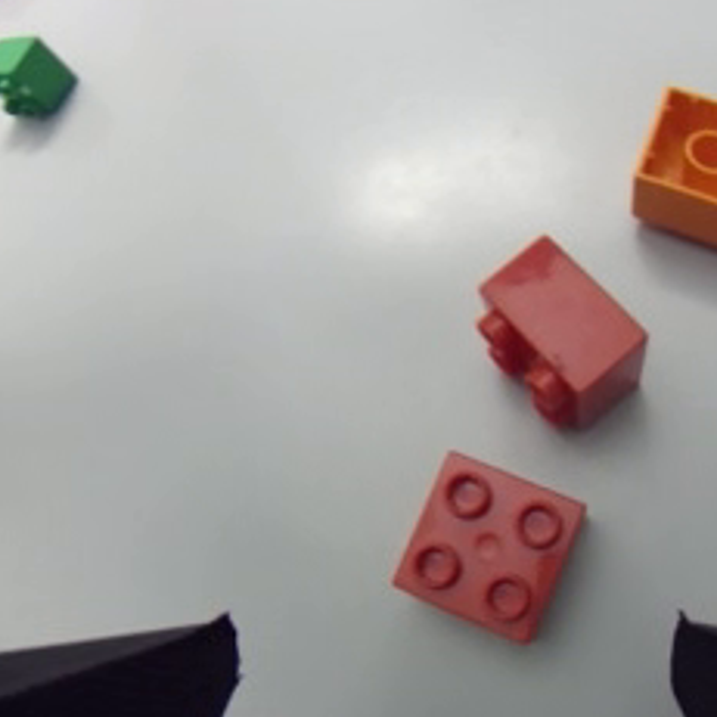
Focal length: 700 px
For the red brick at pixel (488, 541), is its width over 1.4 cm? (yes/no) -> Yes
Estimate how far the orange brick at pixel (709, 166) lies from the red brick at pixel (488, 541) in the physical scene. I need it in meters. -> 0.108 m
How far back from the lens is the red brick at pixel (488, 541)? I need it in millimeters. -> 143 mm
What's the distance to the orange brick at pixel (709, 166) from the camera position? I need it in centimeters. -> 15.8 cm
